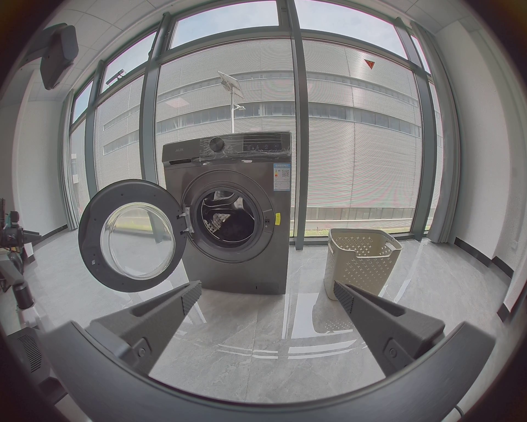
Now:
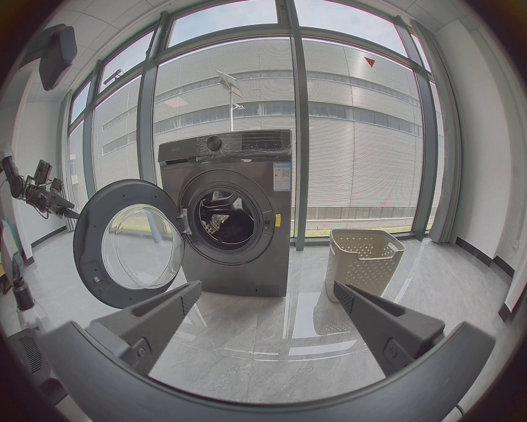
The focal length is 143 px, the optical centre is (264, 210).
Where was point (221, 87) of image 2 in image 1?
[222, 88]
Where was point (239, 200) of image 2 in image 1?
[240, 199]
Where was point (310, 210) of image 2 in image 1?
[310, 210]
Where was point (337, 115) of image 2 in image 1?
[338, 116]
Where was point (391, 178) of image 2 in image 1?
[391, 178]
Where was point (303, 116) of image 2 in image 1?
[303, 116]
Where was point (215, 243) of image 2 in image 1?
[216, 241]
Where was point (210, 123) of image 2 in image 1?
[211, 123]
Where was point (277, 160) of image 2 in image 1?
[277, 161]
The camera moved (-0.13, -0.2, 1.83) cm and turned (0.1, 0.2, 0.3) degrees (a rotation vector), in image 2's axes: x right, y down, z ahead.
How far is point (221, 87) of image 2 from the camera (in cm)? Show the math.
Match in image 1: (222, 88)
Lens distortion: too large to triangulate
Depth ≈ 98.4 cm
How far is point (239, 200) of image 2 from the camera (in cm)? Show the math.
Match in image 1: (240, 199)
Lens distortion: small
Without the rotation = (240, 199) rotated by (-0.1, -0.2, -0.3) degrees = (239, 199)
Disparity in y = 199 - 200 = -1 px, too small to triangulate
Depth ≈ 61.6 cm
